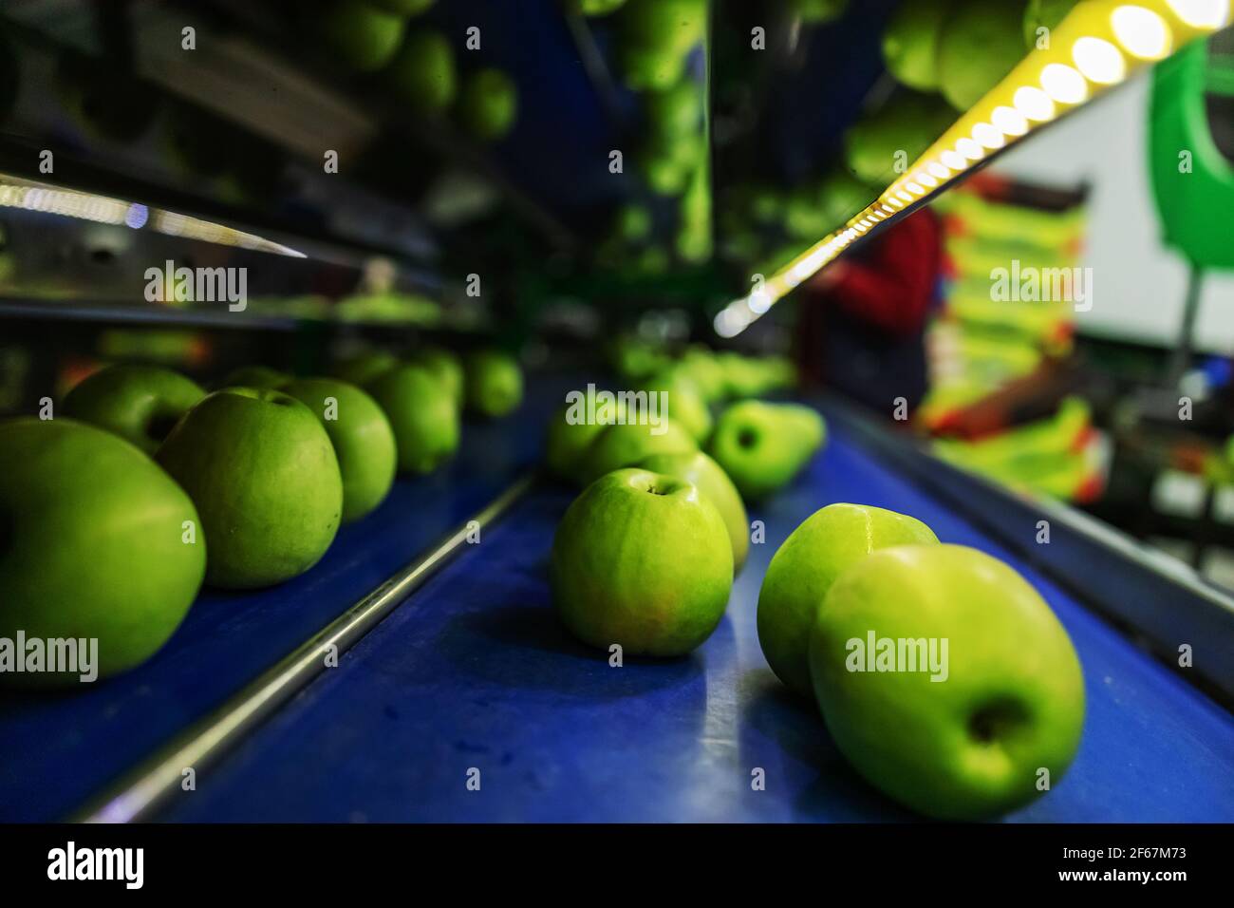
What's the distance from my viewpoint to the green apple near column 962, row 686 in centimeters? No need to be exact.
The green apple near column 962, row 686 sits about 22 cm away.

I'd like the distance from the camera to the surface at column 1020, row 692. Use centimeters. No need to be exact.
The surface at column 1020, row 692 sits about 22 cm away.

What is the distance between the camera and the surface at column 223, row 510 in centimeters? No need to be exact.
That's 28 cm.

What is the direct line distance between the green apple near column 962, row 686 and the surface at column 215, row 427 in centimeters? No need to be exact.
24 cm

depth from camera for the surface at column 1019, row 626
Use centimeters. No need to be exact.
22 cm or so.

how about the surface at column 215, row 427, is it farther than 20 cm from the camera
yep

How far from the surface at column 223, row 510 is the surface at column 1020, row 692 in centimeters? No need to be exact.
About 24 cm, straight-line.

